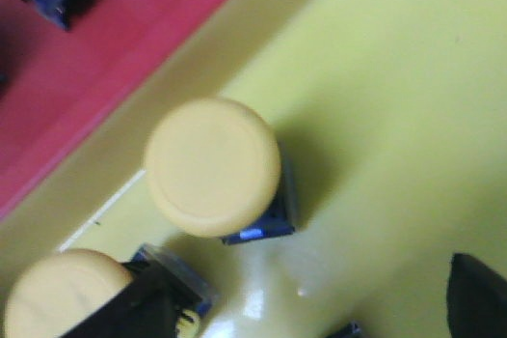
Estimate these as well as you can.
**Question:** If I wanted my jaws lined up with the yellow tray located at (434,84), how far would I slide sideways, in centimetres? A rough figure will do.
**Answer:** 5 cm right.

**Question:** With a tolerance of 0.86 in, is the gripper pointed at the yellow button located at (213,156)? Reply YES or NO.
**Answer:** NO.

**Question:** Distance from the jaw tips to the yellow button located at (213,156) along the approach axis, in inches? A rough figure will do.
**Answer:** 1 in.

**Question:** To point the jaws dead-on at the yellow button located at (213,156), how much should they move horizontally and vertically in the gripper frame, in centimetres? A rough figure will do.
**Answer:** 3 cm left, 3 cm up.

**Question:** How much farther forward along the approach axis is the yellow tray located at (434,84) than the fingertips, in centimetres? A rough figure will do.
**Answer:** 10 cm.

